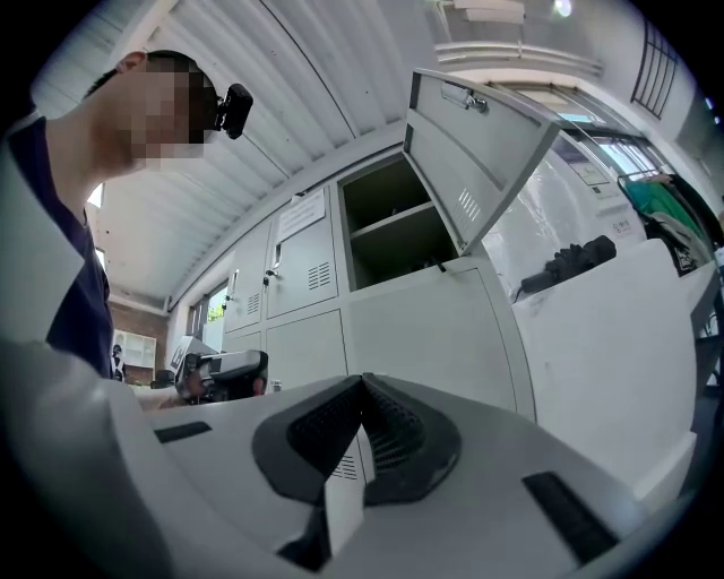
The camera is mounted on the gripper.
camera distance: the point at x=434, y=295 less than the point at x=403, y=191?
Yes
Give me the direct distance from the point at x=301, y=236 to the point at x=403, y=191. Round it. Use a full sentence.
A string stretched from the point at x=301, y=236 to the point at x=403, y=191 would measure 42 cm.
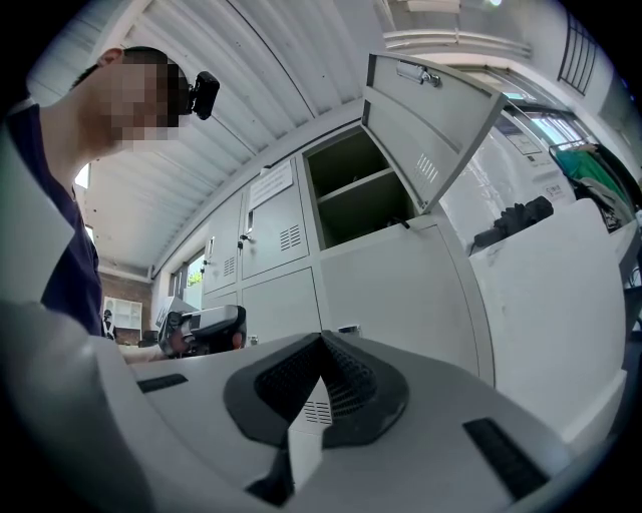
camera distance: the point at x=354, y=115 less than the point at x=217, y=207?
Yes
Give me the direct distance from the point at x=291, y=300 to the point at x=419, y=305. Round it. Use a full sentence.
A string stretched from the point at x=291, y=300 to the point at x=419, y=305 would measure 28 cm.
